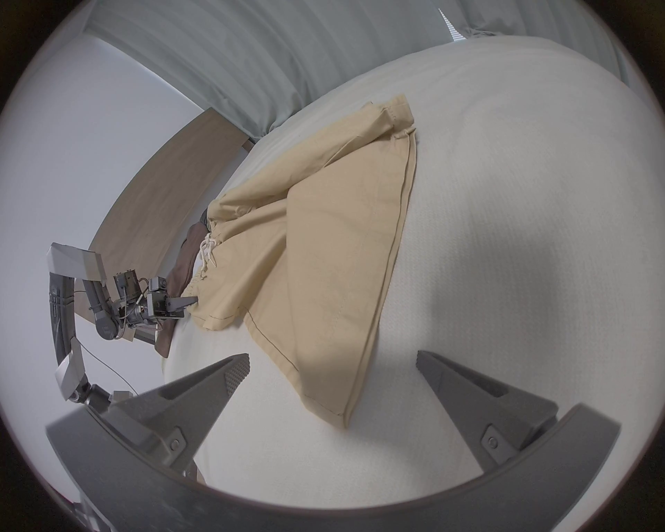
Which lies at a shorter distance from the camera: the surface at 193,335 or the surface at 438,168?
The surface at 438,168.
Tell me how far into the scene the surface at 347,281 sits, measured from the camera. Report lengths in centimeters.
11.9 centimetres.
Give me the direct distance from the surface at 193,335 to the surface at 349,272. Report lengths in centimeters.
33.4 centimetres.
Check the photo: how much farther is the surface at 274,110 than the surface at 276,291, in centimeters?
75.3 centimetres.
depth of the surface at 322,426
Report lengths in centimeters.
8.8 centimetres.
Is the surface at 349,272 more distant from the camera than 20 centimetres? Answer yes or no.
No.
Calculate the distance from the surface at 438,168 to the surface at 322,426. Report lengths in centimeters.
20.1 centimetres.
